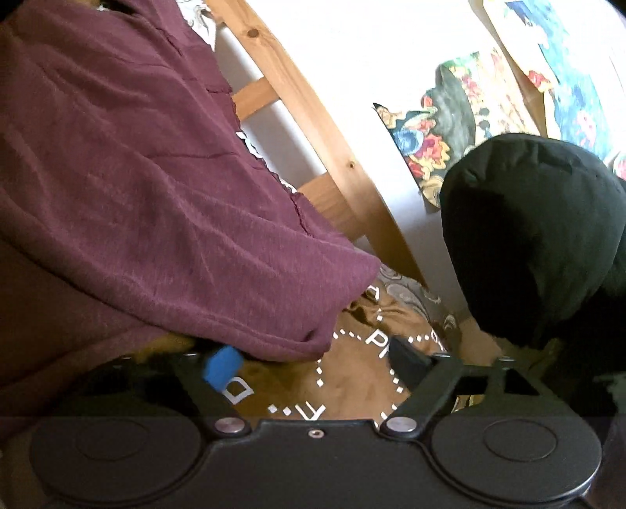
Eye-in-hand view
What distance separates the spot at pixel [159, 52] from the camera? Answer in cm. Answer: ~21.3 centimeters.
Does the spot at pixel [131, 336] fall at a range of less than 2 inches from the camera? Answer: No.
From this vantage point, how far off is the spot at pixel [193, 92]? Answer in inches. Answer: ~9.3 inches.
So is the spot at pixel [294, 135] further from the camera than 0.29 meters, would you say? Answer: Yes.
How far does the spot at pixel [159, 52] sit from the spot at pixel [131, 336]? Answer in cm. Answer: ~29.8 centimeters.
